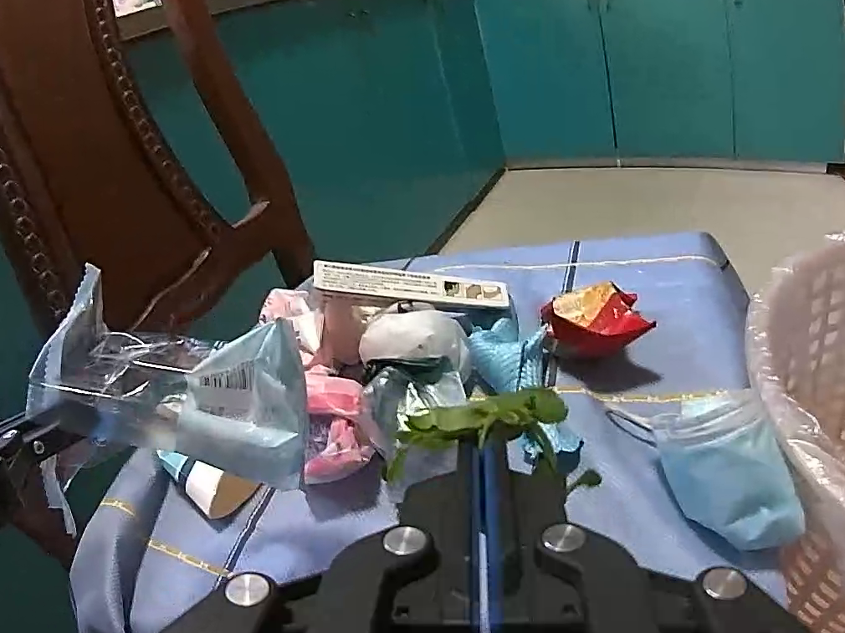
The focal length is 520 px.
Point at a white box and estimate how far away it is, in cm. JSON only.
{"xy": [407, 284], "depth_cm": 32.0}
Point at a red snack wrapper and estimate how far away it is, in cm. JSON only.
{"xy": [596, 318], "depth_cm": 31.9}
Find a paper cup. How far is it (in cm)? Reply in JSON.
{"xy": [215, 489], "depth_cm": 26.0}
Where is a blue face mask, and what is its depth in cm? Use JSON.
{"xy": [725, 477], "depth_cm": 19.0}
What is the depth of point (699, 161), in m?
1.68
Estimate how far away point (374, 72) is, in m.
1.10
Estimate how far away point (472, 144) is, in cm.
165.0
